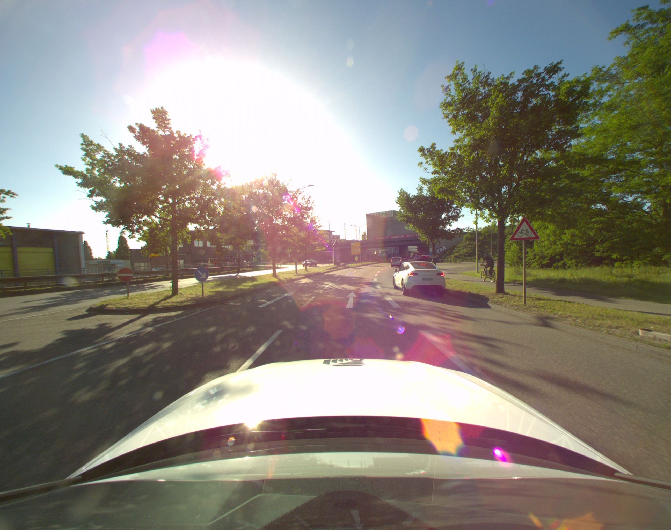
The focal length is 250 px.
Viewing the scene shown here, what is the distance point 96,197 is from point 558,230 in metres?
27.4

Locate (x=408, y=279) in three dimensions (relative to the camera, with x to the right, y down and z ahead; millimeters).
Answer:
(3039, 711, 11193)

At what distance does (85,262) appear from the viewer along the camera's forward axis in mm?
29626

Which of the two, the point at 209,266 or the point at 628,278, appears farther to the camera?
the point at 209,266

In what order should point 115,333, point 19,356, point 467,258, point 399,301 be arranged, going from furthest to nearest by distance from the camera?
point 467,258, point 399,301, point 115,333, point 19,356

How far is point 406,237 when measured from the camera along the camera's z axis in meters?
72.2

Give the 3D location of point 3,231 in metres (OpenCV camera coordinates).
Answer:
(-17.88, -1.66, 13.32)

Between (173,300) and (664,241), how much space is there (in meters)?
22.3

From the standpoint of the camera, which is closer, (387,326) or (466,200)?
(387,326)

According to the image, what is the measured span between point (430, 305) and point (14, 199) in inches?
838

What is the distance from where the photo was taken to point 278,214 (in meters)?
21.0

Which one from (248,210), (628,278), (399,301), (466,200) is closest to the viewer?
(399,301)

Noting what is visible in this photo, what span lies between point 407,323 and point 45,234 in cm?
3817

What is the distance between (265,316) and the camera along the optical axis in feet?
24.5

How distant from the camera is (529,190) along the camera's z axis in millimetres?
8492

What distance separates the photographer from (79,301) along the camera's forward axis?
10919mm

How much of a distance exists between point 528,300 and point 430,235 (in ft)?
39.6

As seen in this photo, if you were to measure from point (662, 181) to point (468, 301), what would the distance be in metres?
11.0

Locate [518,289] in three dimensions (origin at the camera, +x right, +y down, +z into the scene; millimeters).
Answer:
(8532, 1209, 12035)

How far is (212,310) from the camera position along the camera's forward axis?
8.51 meters

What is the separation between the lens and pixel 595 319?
584 cm

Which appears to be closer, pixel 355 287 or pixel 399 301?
pixel 399 301

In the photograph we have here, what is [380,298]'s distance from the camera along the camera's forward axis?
1086 cm
